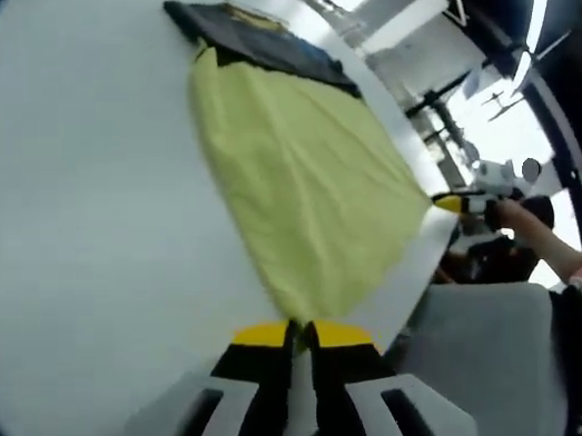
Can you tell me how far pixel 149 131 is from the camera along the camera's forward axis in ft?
0.368

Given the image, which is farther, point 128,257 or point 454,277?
point 454,277

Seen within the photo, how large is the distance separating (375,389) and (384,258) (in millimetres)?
163

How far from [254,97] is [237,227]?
0.119 m

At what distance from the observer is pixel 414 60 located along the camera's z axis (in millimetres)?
3306

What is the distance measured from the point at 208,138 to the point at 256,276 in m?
0.089

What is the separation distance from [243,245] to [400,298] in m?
0.158

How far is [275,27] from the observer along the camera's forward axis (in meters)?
0.307

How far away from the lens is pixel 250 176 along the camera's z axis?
14.5cm

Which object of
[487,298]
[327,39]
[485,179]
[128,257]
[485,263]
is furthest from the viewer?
[485,263]

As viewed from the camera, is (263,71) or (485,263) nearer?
(263,71)

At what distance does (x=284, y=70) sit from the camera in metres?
0.241

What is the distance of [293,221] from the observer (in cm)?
15.2

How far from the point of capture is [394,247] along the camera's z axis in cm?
22.5

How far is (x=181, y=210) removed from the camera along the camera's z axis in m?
0.109

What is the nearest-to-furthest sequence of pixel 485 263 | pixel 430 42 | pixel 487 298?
pixel 487 298
pixel 485 263
pixel 430 42

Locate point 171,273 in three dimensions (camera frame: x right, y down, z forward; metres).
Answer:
(-0.053, 0.024, 0.094)

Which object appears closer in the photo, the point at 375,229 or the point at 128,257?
the point at 128,257

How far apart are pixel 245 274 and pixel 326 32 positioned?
2.643 ft

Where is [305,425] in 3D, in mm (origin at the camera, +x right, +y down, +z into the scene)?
(7, 118, 96)

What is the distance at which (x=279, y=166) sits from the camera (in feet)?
0.541

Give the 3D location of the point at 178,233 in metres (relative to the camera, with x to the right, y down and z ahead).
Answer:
(-0.053, 0.007, 0.103)

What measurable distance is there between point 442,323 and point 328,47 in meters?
0.615
